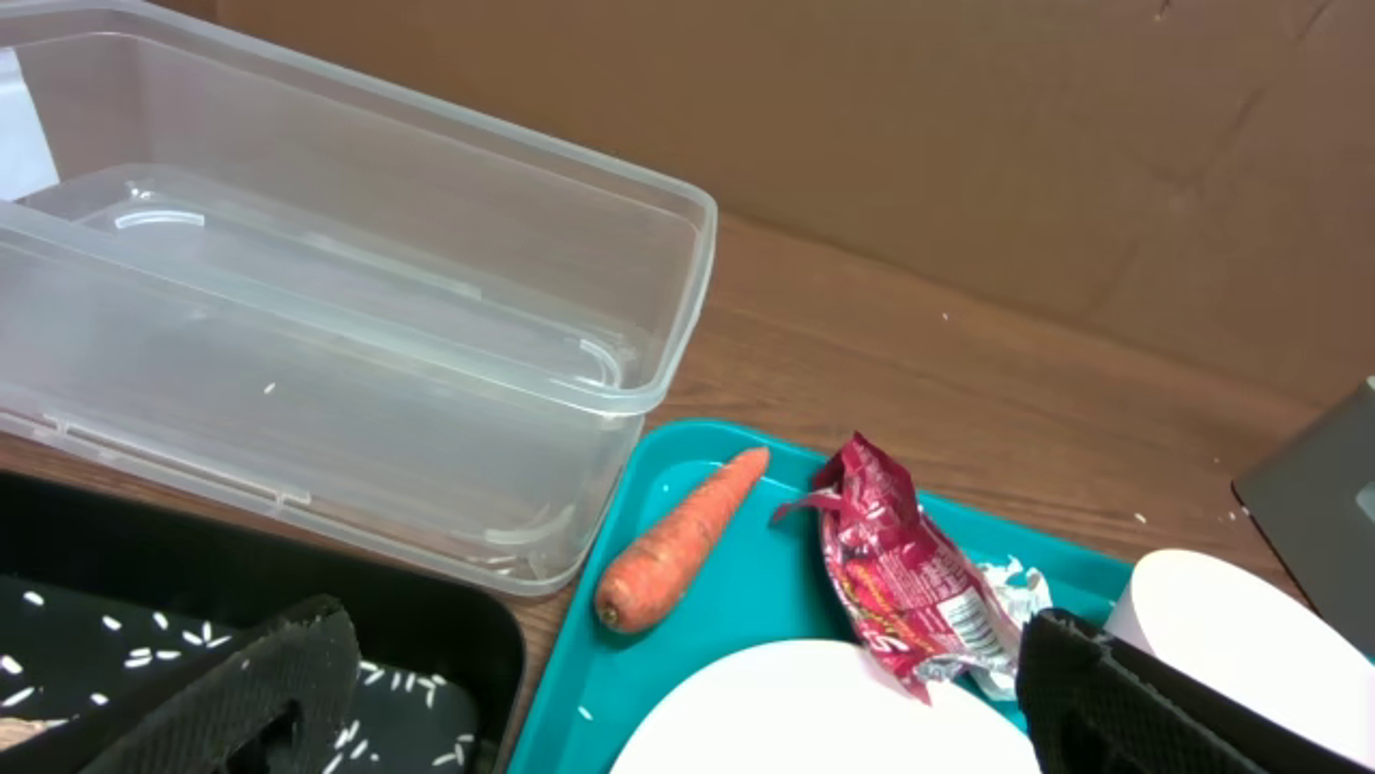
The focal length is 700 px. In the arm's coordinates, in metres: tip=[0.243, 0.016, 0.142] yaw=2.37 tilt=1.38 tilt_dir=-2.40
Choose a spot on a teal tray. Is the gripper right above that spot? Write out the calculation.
Teal tray: at (761, 598)
Spot straight below the gripper: below the image
Offset right in the image ≈ 0.079 m
Offset up in the image ≈ 0.127 m
Image right, in the arm's axes = (cos(yaw), sin(yaw)) = (cos(2.37), sin(2.37)) = (-0.717, 0.697)
Image up, in the arm's axes = (-sin(yaw), cos(yaw)) = (-0.697, -0.717)
Move = offset right * image right + offset up * image up = 0.079 * (-0.717, 0.697) + 0.127 * (-0.697, -0.717) = (-0.145, -0.036) m
Target = tip + move = (0.243, 0.016) + (-0.145, -0.036) = (0.098, -0.020) m
Length of the move = sqrt((-0.145)^2 + (-0.036)^2) = 0.149 m
Lined up (within 0.02 m)? 0.149 >= 0.02, so no
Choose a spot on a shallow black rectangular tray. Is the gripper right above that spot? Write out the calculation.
Shallow black rectangular tray: at (140, 555)
Spot straight below the gripper: below the image
Offset right in the image ≈ -0.136 m
Offset up in the image ≈ 0.081 m
Image right, in the arm's axes = (cos(yaw), sin(yaw)) = (cos(2.37), sin(2.37)) = (-0.717, 0.697)
Image up, in the arm's axes = (-sin(yaw), cos(yaw)) = (-0.697, -0.717)
Move = offset right * image right + offset up * image up = -0.136 * (-0.717, 0.697) + 0.081 * (-0.697, -0.717) = (0.041, -0.153) m
Target = tip + move = (0.243, 0.016) + (0.041, -0.153) = (0.284, -0.137) m
Length of the move = sqrt(0.041^2 + (-0.153)^2) = 0.158 m
Lined up (within 0.02 m)? 0.158 >= 0.02, so no
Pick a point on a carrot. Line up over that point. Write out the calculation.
Carrot: at (647, 579)
Spot straight below the gripper: below the image
Offset right in the image ≈ 0.023 m
Offset up in the image ≈ 0.103 m
Image right, in the arm's axes = (cos(yaw), sin(yaw)) = (cos(2.37), sin(2.37)) = (-0.717, 0.697)
Image up, in the arm's axes = (-sin(yaw), cos(yaw)) = (-0.697, -0.717)
Move = offset right * image right + offset up * image up = 0.023 * (-0.717, 0.697) + 0.103 * (-0.697, -0.717) = (-0.088, -0.058) m
Target = tip + move = (0.243, 0.016) + (-0.088, -0.058) = (0.155, -0.042) m
Length of the move = sqrt((-0.088)^2 + (-0.058)^2) = 0.105 m
Lined up to begin with (within 0.02 m)? 0.105 >= 0.02, so no
